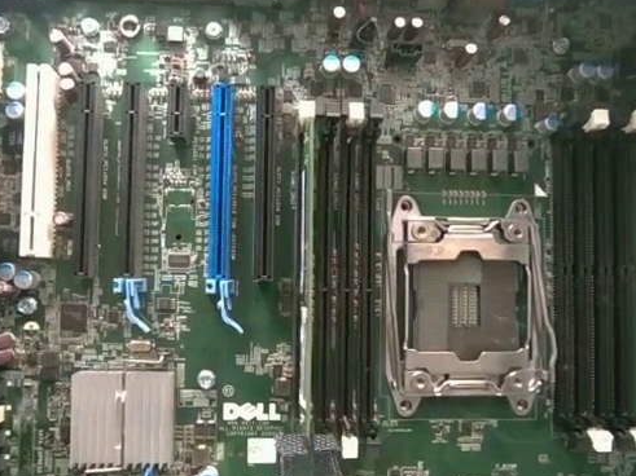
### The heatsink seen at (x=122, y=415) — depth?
Roughly 21.8 cm.

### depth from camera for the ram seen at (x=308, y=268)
It's roughly 21.9 cm from the lens.

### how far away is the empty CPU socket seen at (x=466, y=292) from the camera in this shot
About 24.7 cm.

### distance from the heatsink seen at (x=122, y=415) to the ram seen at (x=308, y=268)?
10.6 cm or so.

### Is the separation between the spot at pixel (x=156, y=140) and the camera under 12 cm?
nope

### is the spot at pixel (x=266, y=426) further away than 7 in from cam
yep

